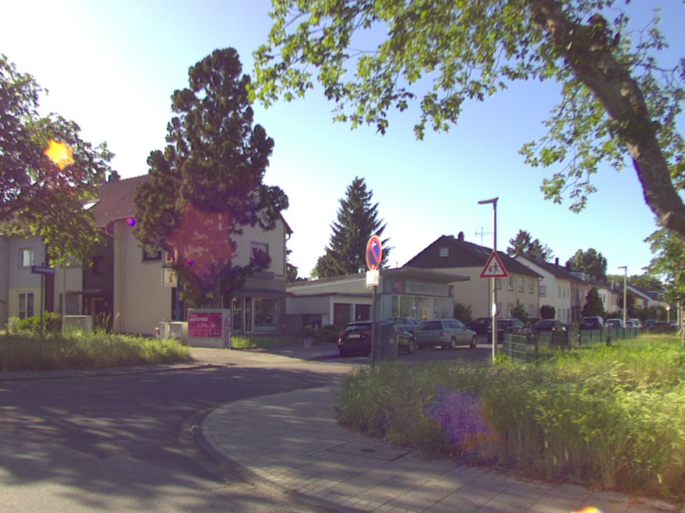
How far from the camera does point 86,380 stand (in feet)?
48.2

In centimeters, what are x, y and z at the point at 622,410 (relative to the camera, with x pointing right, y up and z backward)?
(269, -148, -660)

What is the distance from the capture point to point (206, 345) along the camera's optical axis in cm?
2625

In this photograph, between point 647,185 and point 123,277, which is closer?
point 647,185

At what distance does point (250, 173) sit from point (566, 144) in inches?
753

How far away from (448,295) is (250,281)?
2113 centimetres

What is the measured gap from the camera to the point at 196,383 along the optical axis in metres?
13.9

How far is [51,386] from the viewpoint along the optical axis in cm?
1298

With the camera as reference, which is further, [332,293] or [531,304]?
[531,304]

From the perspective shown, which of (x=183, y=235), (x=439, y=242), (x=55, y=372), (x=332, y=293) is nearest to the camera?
(x=55, y=372)

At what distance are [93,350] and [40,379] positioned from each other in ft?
9.08

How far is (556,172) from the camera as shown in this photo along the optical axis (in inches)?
398

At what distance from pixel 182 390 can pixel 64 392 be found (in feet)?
7.65

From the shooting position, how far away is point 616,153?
10.9 m

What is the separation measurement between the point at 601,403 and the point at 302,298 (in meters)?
32.9

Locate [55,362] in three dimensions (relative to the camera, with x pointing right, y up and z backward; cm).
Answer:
(-759, -271, -1586)

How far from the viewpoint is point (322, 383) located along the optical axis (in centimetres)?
1486

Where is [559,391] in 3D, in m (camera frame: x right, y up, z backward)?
(2.33, -1.43, -7.26)

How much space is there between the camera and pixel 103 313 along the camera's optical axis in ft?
111

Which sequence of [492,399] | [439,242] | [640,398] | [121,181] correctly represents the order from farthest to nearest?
[439,242] → [121,181] → [492,399] → [640,398]

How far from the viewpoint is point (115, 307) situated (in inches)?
1317

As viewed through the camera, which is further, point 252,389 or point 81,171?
point 81,171

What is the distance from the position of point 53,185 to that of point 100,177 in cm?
327
